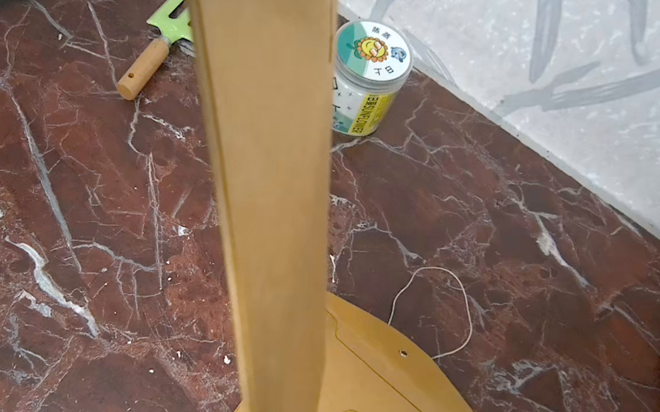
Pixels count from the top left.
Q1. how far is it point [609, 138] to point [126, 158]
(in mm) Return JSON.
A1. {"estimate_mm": 550}

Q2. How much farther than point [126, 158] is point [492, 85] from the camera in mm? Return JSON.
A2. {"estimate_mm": 172}

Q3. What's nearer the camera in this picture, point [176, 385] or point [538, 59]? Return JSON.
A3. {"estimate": "point [176, 385]"}

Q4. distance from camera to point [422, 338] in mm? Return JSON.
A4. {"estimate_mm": 398}

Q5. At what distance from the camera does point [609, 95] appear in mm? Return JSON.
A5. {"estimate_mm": 499}

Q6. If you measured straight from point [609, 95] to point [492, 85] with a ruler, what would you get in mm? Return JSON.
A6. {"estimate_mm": 119}

